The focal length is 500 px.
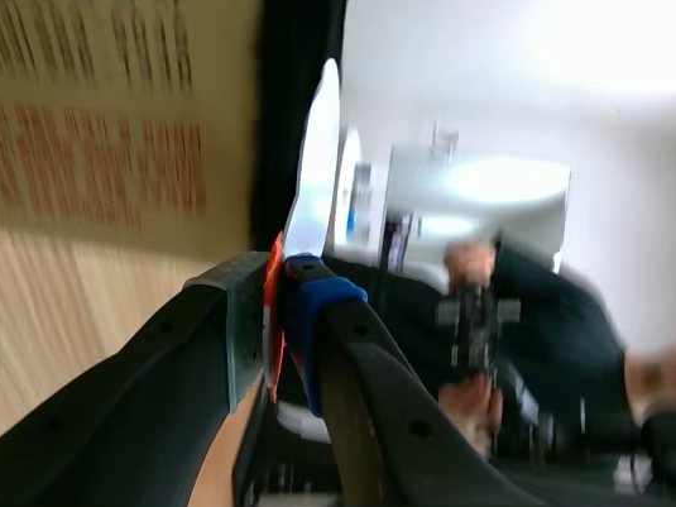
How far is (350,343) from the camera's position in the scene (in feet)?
0.285

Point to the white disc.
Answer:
(315, 167)

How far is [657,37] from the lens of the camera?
1623 mm

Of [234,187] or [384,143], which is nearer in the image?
[234,187]

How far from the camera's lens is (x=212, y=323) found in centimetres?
9.2

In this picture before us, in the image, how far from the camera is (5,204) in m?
0.156

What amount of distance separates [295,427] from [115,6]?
0.694 metres

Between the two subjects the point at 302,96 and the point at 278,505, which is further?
the point at 278,505

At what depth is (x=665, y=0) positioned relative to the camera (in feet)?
4.766

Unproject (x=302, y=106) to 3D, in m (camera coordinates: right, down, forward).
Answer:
(-0.008, -0.035, 0.118)

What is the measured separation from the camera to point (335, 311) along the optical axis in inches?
3.89

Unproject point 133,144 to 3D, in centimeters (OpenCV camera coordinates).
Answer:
(-5.5, -2.9, 13.1)

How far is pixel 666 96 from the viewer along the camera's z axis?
1965 millimetres

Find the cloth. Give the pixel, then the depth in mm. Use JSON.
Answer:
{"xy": [298, 72], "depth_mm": 112}

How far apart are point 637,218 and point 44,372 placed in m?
2.605

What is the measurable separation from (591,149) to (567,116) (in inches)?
8.45

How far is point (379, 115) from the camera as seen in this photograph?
8.185 ft

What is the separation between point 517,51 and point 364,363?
80.06 inches

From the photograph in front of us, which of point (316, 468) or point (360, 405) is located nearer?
point (360, 405)
